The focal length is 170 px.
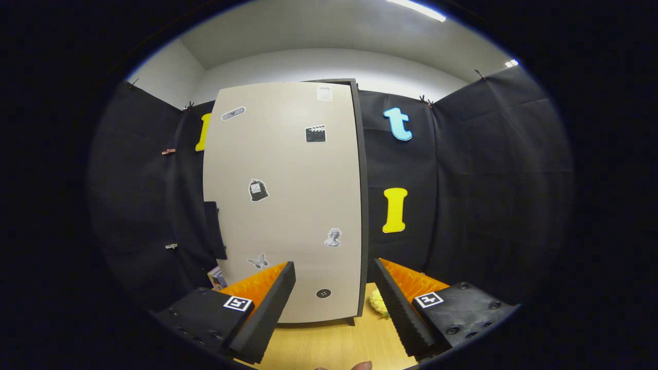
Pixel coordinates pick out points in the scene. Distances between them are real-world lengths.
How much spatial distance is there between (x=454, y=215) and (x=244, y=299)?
42.98 inches

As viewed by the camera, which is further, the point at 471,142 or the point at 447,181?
the point at 447,181

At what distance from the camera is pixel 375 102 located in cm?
92.1

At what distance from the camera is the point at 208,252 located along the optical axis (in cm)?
74.6

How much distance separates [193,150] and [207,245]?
0.662 metres

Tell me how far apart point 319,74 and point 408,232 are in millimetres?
1358

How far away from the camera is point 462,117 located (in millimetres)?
712

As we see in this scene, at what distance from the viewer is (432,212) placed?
95.1 centimetres

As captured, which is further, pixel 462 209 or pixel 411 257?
pixel 411 257

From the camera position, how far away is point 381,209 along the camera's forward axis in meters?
0.919

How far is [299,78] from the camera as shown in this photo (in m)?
0.889

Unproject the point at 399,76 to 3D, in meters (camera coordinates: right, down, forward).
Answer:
(0.541, -1.076, 0.981)

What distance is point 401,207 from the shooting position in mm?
931

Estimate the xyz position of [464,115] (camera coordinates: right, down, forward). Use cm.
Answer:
(80.9, -53.7, 69.5)

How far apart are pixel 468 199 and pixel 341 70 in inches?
51.29

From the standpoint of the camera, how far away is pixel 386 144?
0.924 metres

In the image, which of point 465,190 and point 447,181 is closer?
point 465,190

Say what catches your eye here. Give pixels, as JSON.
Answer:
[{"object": "desk", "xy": [329, 341]}, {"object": "shoe cabinet", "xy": [282, 205]}]
